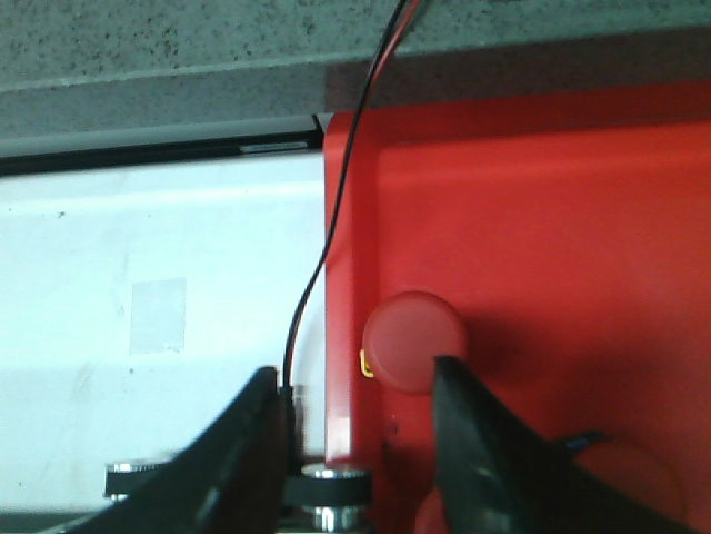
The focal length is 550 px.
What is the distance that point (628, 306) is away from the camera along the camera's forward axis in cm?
26.2

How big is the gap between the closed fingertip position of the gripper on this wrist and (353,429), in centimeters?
12.6

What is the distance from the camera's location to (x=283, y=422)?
114mm

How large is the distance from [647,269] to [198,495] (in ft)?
0.833

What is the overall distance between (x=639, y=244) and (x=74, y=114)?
0.270m

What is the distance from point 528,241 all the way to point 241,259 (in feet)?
0.493

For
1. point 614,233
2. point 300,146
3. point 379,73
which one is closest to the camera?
point 379,73

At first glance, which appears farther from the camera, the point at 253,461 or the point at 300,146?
the point at 300,146

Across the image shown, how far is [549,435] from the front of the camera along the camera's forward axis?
25.2 centimetres

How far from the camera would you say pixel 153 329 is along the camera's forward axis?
0.962 feet

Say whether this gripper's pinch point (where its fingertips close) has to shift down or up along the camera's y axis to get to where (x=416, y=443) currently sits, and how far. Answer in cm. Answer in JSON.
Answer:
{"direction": "down", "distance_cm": 5.6}

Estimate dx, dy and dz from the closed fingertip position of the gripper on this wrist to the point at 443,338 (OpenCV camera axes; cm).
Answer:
(3.0, -0.1, 8.0)

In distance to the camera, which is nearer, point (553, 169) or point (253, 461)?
point (253, 461)

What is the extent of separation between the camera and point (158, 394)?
28.4 centimetres

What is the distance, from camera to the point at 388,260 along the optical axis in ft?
0.931

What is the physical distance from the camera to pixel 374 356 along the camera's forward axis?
19.9cm

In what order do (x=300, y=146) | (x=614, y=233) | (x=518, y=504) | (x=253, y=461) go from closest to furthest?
(x=518, y=504)
(x=253, y=461)
(x=614, y=233)
(x=300, y=146)

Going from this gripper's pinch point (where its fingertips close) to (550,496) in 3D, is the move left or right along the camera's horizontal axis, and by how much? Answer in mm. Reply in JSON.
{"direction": "right", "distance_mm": 21}

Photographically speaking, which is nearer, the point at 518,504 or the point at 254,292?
the point at 518,504

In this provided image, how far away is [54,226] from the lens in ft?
1.044

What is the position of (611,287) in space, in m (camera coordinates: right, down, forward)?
(0.125, 0.016, 0.265)

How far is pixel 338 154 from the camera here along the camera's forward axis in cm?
27.0

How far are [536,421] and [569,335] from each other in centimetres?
4.3

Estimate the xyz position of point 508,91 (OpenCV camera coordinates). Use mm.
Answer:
(66, -69, 233)

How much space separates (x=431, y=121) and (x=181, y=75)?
0.123 metres

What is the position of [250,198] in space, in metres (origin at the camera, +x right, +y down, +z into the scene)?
(-0.057, -0.031, 0.306)

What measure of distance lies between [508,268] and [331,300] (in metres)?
0.092
